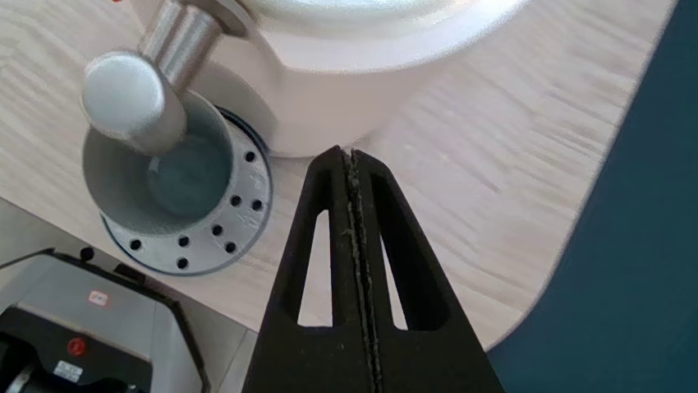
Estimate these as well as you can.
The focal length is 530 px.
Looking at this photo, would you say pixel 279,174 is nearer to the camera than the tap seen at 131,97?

Nope.

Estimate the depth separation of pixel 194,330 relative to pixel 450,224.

Pixel 194,330 is farther by 63.5 cm.

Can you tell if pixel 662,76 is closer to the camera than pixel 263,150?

Nope.

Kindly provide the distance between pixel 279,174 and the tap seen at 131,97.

Just about 24.3 cm.

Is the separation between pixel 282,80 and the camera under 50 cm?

Yep.

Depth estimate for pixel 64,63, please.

I'd say 37.4 cm.

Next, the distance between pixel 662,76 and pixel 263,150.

I'd say 68.1 cm.

